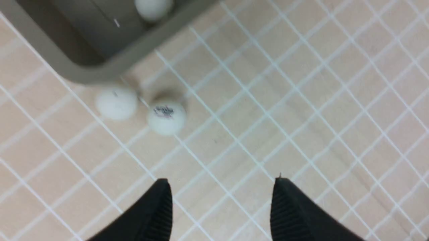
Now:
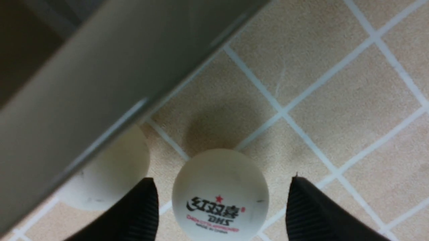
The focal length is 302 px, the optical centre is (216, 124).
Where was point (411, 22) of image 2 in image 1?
[233, 57]
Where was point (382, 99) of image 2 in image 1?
[227, 84]
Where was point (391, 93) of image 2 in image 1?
[230, 82]
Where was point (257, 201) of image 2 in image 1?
[180, 109]
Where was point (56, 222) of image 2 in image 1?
[84, 143]
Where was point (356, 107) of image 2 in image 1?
[218, 87]
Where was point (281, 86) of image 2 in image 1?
[189, 79]
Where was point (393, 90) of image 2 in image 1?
[231, 81]
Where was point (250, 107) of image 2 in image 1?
[178, 87]
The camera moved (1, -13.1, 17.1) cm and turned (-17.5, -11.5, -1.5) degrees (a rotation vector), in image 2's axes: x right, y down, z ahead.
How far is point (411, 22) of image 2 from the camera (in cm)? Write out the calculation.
Match in image 1: (233, 57)
Lens distortion: small
Without the rotation = (233, 57) rotated by (17.5, 11.5, 1.5) degrees = (306, -54)
Shift in x = 306 - 411 = -105 px
Pixels from centre = 306 - 216 = 90 px
Depth = (focal length * move right - pixels from centre * move ahead) / shift = (302 * 1 - 90 * 17.1) / (-105) = (302 - 1539) / (-105) = -1237 / (-105) = 11.8 cm
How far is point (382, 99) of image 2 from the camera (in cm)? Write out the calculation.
Match in image 1: (227, 84)
Lens distortion: small
Without the rotation = (227, 84) rotated by (17.5, 11.5, 1.5) degrees = (296, -19)
Shift in y = -19 - 99 = -118 px
Pixels from centre = -19 - 124 = -143 px
Depth = (focal length * move down - pixels from centre * move ahead) / shift = (302 * (-13.1) - (-143) * 17.1) / (-118) = (-3956.2 - (-2445.3)) / (-118) = -1510.9 / (-118) = 12.8 cm
